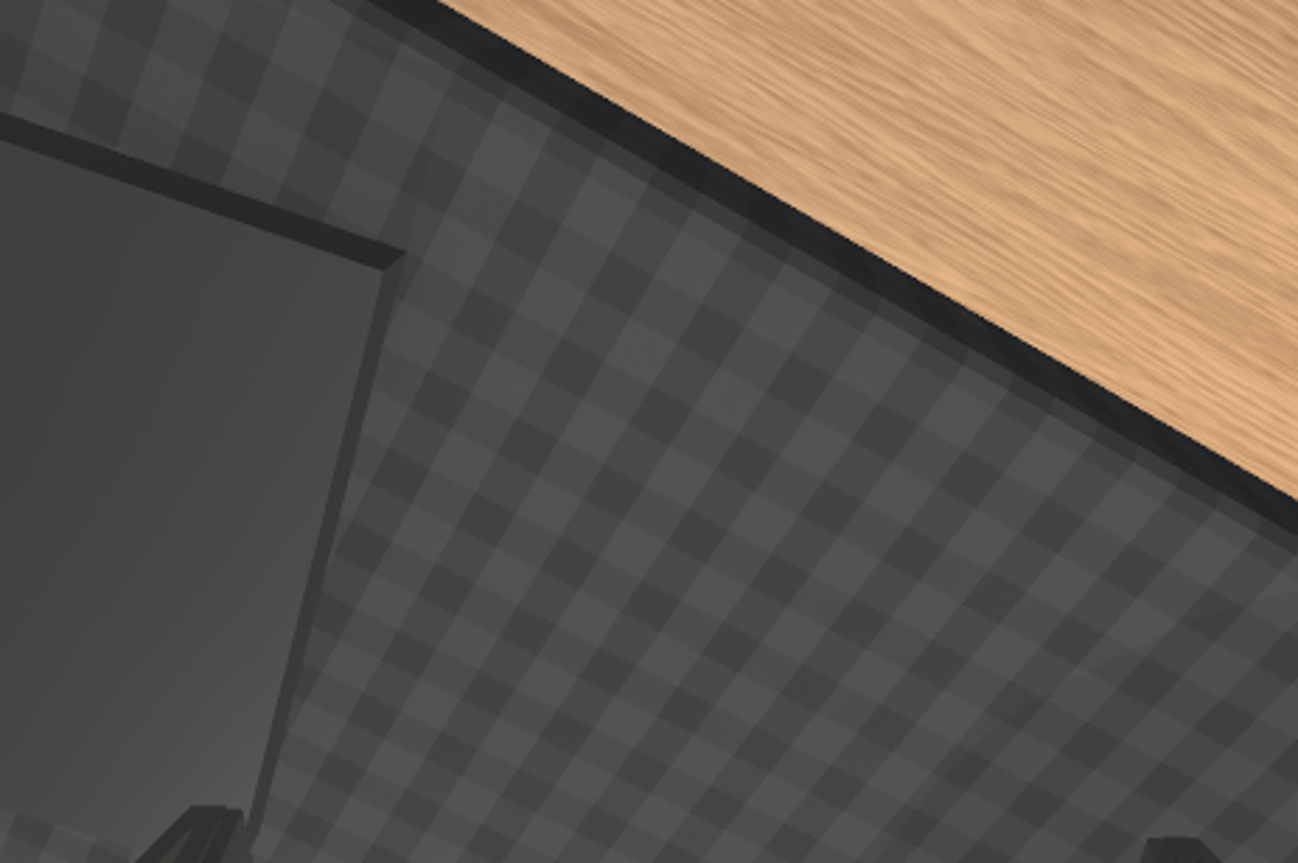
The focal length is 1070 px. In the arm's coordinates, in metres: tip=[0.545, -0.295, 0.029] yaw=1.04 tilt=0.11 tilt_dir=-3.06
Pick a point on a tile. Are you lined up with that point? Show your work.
Tile: pixel (46, 452)
Spot straight below the gripper: (712, 557)
Offset right in the picture ≈ -0.089 m
Offset up in the picture ≈ 0.015 m
Picture right, in the arm's axes = (cos(yaw), sin(yaw)) = (cos(1.04), sin(1.04)) = (0.506, 0.862)
Picture up, in the arm's axes = (-sin(yaw), cos(yaw)) = (-0.862, 0.506)
Move = offset right × picture right + offset up × picture up = -0.089 × (0.506, 0.862) + 0.015 × (-0.862, 0.506) = (-0.058, -0.069) m
New position = tip + move = (0.545, -0.295) + (-0.058, -0.069) = (0.487, -0.364) m
Distance to move = √((-0.058)² + (-0.069)²) = 0.090 m
Lined up (within 0.02 m)? 0.090 ≥ 0.02, so no
